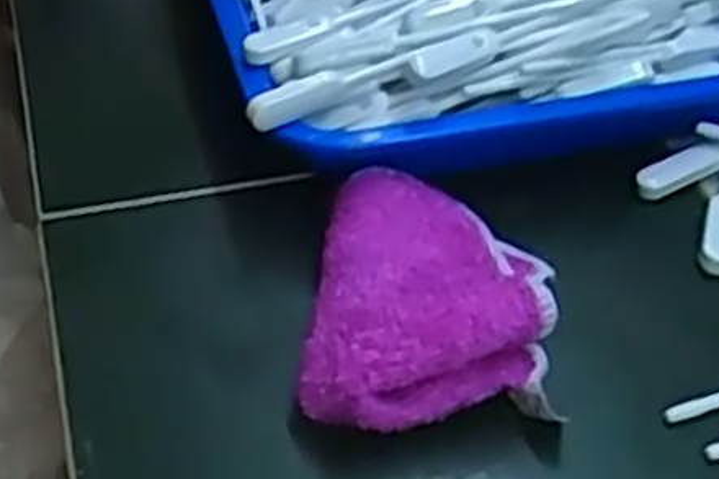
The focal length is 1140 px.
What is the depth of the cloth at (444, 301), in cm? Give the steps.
Edges: (384, 168), (384, 433)
Actual size: about 10.3 cm
Apparent size = 433 - 168 = 265 px
Depth = focal length * actual size / apparent size = 1140 * 10.3 / 265 = 44.3 cm
